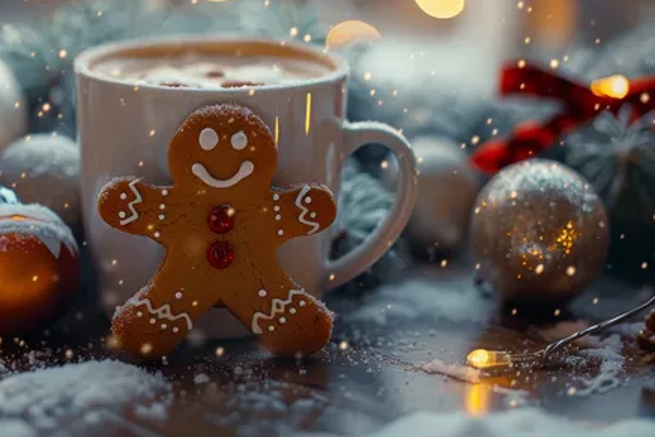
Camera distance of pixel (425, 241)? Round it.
67 centimeters.
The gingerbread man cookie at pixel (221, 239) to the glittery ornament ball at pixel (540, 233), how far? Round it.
12 centimeters.
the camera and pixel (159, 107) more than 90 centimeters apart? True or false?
False.
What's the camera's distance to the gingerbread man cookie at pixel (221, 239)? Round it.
57 centimeters.
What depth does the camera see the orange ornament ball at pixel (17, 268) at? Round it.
58 centimeters.
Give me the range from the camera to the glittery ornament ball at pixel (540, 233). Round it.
60 centimeters.
